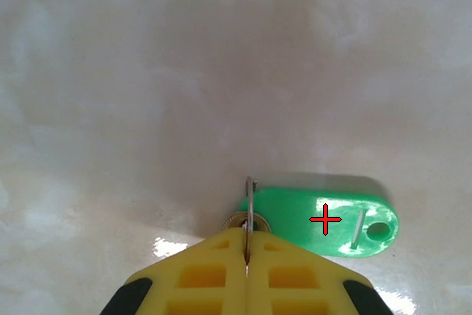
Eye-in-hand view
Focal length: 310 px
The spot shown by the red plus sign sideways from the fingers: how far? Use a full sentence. The sideways correction needed to align the end effector with the spot shown by the red plus sign is 2.3cm right.
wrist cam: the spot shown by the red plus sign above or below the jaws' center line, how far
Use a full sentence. On the wrist cam picture, the spot shown by the red plus sign is away from where the fingers aim, vertically, by 0.9cm up.
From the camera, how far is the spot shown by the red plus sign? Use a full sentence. The scene depth at the spot shown by the red plus sign is 9.2cm.
